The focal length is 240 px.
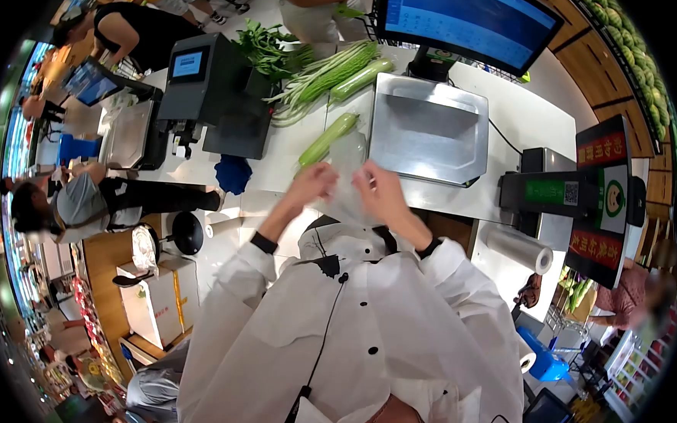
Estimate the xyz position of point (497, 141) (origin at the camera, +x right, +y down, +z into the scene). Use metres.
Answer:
(0.596, -0.271, 0.711)

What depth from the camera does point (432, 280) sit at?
0.395 metres

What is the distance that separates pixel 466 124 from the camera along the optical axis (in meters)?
0.591

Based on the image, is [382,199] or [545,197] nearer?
[382,199]

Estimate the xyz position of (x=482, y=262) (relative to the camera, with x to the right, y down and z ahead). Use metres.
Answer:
(0.558, 0.190, 0.774)

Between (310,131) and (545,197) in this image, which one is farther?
(310,131)

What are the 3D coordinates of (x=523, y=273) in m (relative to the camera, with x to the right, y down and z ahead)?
(0.808, 0.257, 0.760)

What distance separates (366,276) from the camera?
16.78 inches

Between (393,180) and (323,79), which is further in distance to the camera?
(323,79)

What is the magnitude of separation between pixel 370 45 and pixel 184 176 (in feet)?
2.881

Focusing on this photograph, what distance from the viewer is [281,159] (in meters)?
0.770

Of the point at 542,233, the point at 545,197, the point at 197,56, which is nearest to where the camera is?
the point at 197,56

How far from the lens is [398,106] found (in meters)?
0.607

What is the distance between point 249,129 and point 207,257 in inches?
53.12

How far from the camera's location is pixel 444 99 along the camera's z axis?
2.012ft

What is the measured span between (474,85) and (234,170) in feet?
3.138

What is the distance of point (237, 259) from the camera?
386mm

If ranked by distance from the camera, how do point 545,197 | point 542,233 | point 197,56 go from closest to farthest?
point 197,56 < point 545,197 < point 542,233

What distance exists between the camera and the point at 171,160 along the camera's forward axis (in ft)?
2.738

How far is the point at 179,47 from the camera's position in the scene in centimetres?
37.4

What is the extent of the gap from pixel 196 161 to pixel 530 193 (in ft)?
4.033

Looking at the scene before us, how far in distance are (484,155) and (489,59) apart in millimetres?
293

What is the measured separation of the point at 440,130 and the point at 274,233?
1.730 ft
